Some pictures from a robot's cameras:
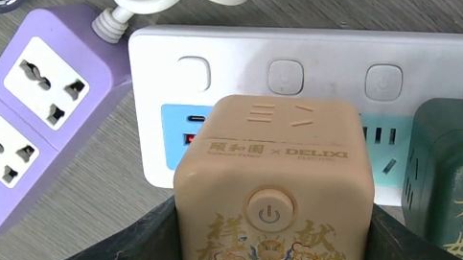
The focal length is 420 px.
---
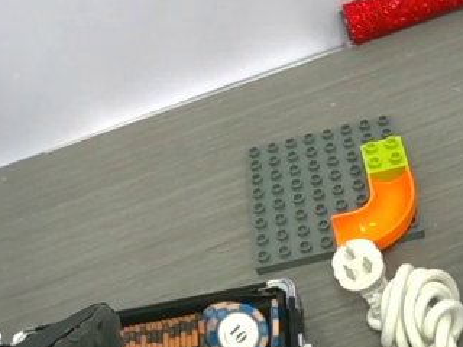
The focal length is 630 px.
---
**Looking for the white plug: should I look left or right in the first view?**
left

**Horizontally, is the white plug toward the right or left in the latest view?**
right

